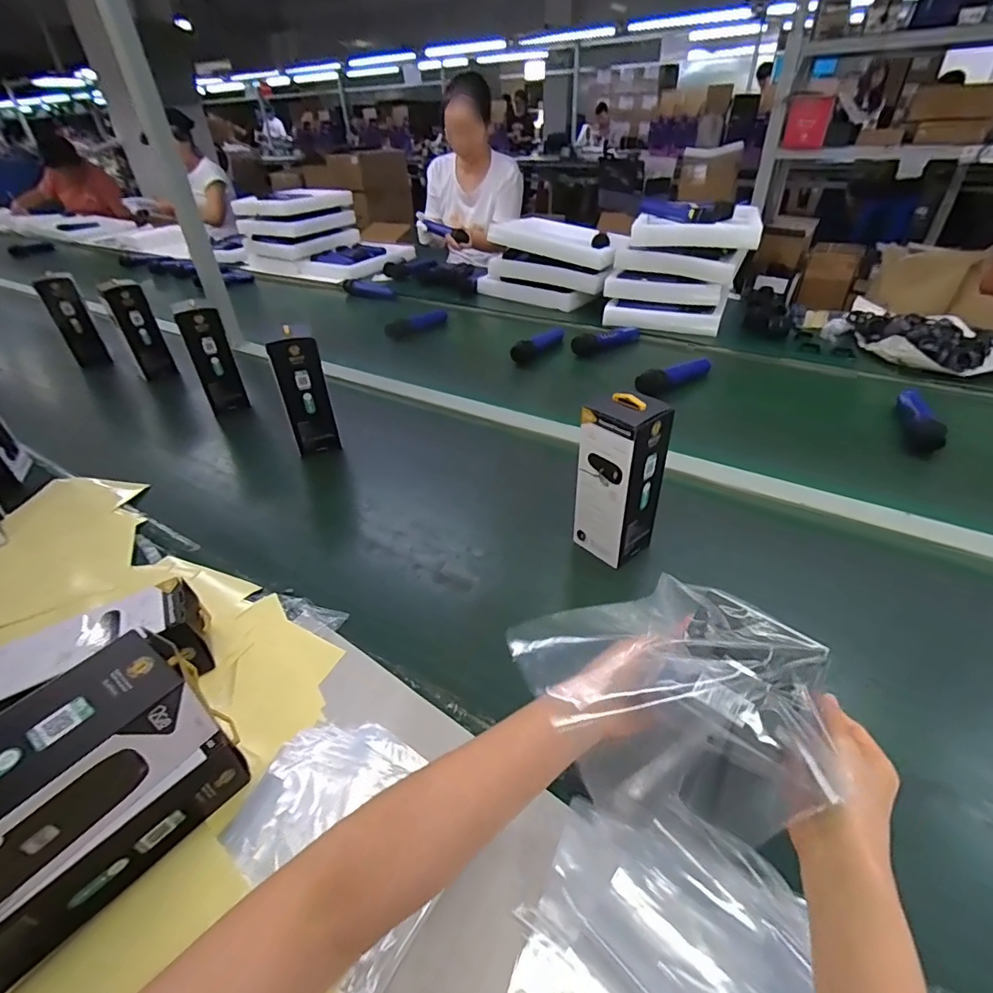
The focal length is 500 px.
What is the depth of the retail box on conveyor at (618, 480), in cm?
61.7
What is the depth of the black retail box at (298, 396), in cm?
85.4
